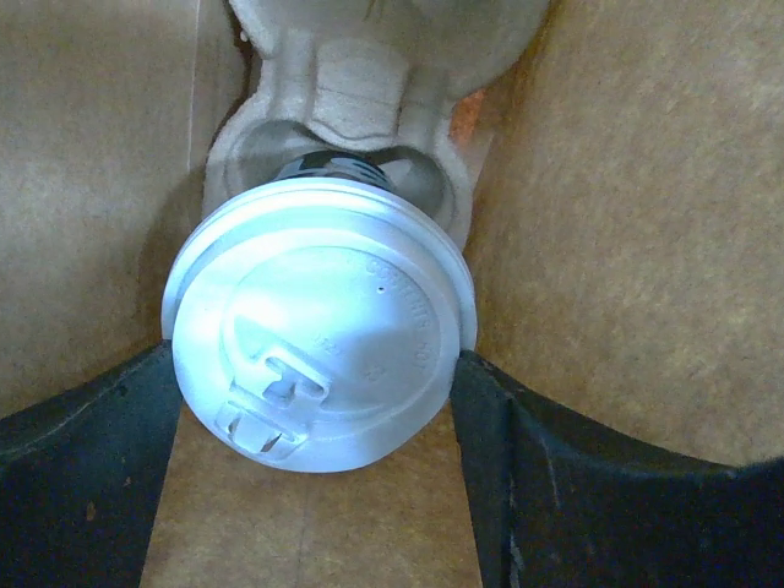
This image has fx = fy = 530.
The lid seen at (317, 305): how wide (cm)? 7.7 centimeters
Please tell me the depth of the lid seen at (317, 305) as seen from the camera. (in cm) 13.1 centimeters
